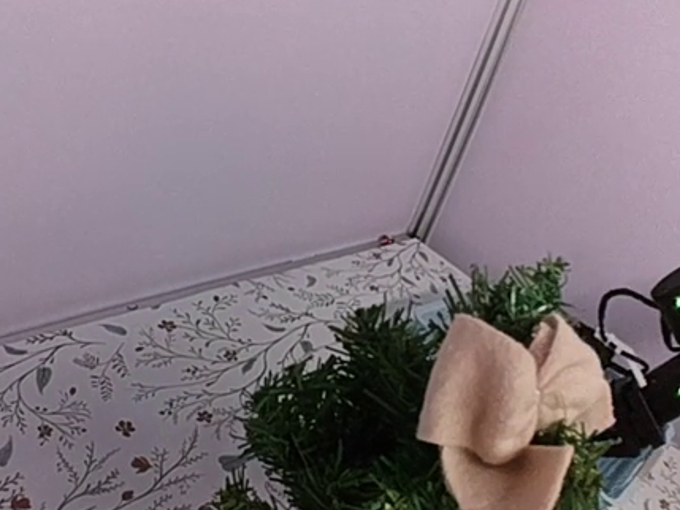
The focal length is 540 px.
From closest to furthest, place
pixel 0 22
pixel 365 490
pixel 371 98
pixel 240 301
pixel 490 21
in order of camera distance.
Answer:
pixel 365 490 → pixel 0 22 → pixel 240 301 → pixel 371 98 → pixel 490 21

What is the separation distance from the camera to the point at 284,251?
74.0 cm

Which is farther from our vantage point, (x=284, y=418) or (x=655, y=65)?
(x=655, y=65)

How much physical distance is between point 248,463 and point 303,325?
21.3 centimetres

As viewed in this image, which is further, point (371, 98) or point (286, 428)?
point (371, 98)

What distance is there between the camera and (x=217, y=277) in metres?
0.668

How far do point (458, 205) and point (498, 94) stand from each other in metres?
0.203

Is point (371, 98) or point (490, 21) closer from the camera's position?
point (371, 98)

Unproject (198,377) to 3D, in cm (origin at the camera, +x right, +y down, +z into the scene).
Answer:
(-13.6, 11.9, 50.1)

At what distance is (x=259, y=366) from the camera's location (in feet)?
1.772

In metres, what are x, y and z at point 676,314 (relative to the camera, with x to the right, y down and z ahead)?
(0.303, 0.049, 0.422)

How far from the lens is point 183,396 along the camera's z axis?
0.474 m

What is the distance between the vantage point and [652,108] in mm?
667

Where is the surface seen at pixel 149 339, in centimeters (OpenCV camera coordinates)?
(-19.3, 8.5, 52.2)

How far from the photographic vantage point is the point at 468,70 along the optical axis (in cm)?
81.3

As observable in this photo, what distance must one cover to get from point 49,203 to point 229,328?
234mm

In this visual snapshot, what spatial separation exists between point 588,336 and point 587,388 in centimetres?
34.9

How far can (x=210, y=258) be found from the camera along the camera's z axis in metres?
0.638

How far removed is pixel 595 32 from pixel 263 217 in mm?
555

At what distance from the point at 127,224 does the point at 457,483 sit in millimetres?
459

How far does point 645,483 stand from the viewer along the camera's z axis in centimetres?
55.9

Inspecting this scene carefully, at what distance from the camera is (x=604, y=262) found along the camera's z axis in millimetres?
756

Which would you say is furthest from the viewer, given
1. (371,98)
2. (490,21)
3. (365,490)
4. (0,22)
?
(490,21)
